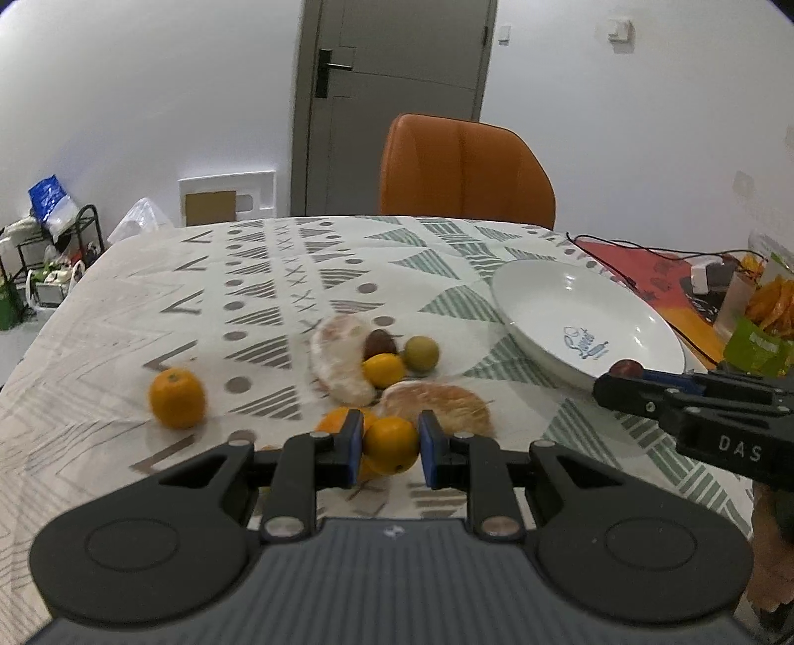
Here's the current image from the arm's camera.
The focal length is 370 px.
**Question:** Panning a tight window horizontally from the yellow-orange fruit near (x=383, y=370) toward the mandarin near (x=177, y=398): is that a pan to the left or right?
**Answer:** left

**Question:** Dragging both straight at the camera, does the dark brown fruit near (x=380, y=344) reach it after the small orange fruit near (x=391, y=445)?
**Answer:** yes

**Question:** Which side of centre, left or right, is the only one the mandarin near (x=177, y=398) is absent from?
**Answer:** right

